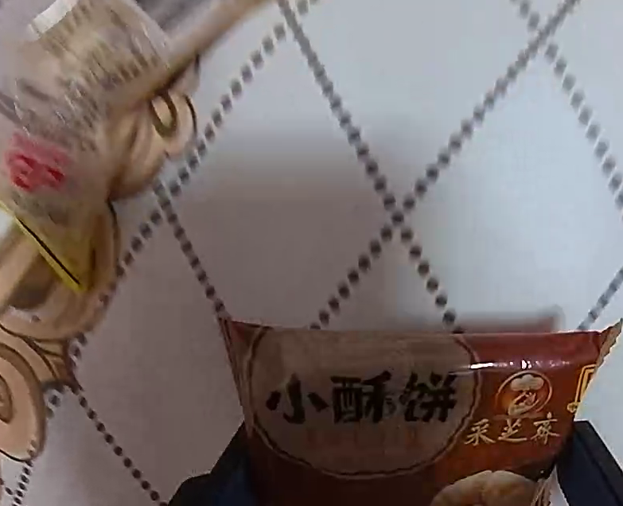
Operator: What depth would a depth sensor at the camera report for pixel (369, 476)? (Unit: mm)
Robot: 100 mm
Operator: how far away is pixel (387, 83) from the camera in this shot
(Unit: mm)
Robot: 113 mm
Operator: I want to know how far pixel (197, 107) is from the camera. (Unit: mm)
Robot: 119 mm
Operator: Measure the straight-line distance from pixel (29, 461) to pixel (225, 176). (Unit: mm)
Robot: 113 mm
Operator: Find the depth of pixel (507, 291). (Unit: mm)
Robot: 113 mm
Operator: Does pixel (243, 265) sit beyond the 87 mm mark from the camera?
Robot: yes
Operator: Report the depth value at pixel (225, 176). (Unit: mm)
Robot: 119 mm
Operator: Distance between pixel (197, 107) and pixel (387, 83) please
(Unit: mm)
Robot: 48 mm
